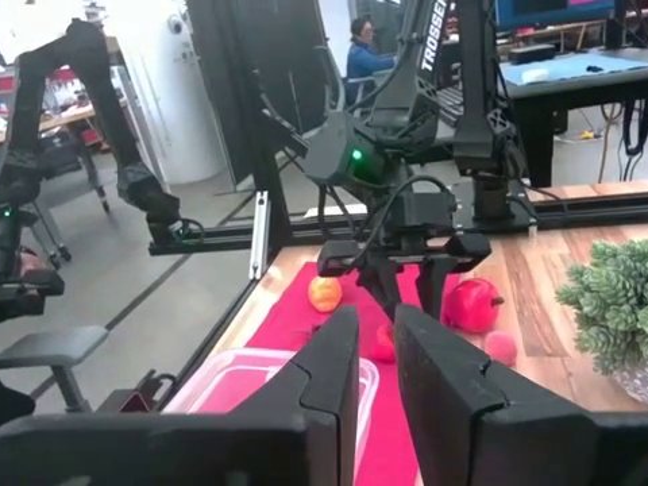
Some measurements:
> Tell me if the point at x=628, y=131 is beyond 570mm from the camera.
Yes.
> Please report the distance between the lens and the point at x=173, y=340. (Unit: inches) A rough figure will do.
Looks like 82in.
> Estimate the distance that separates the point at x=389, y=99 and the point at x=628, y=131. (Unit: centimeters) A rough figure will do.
They're about 127cm apart.
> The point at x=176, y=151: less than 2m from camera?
No.
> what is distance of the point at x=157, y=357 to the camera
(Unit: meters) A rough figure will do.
1.97m, roughly.
